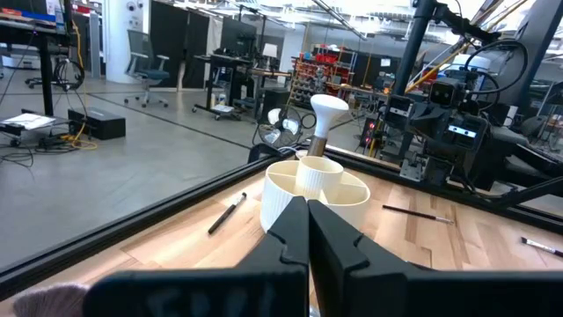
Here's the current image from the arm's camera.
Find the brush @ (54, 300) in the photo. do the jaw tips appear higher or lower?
In the photo, the jaw tips appear higher than the brush @ (54, 300).
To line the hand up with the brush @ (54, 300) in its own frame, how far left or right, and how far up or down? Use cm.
The alignment correction needed for the brush @ (54, 300) in the gripper's own frame is 19.2 centimetres to the left and 12.4 centimetres down.
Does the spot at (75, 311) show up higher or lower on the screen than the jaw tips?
The spot at (75, 311) is lower in the frame.
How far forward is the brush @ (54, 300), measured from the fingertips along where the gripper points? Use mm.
Counting only the direction the gripper points, the brush @ (54, 300) is ahead of the jaw tips by 75 millimetres.
